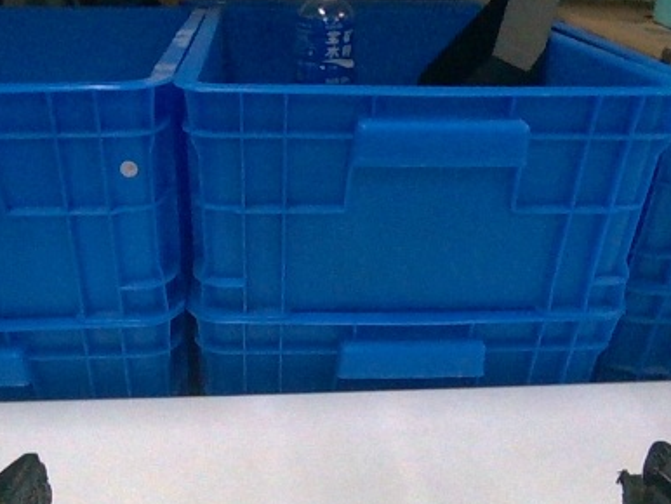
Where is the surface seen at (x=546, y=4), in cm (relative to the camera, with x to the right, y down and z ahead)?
(18.3, -21.6, 65.3)

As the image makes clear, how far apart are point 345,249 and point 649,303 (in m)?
0.253

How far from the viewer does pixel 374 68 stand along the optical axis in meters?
0.830

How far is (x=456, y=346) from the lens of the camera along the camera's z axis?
1.635 feet

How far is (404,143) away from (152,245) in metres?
0.172

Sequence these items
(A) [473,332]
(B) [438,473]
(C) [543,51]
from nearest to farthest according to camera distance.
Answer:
(B) [438,473]
(A) [473,332]
(C) [543,51]

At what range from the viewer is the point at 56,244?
0.435 m

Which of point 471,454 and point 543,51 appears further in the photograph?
point 543,51

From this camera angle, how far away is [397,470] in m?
0.426

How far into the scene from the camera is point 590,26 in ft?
2.254

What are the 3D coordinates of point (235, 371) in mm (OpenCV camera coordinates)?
(-73, 87, 502)

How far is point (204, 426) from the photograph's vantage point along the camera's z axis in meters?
0.453

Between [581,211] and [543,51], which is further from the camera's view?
[543,51]

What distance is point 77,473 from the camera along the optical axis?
0.405m

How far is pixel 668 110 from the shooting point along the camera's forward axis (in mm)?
455

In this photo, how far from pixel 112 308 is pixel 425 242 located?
0.214 metres

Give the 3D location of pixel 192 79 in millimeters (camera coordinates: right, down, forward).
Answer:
(-88, -105, 432)

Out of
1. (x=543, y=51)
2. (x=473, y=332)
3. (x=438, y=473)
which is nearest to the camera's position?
(x=438, y=473)

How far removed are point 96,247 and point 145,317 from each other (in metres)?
0.058

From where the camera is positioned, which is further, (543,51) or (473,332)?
(543,51)

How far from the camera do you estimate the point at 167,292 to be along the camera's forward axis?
470 mm

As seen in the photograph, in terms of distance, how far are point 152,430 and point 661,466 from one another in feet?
1.301

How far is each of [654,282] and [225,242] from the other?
32.8 cm
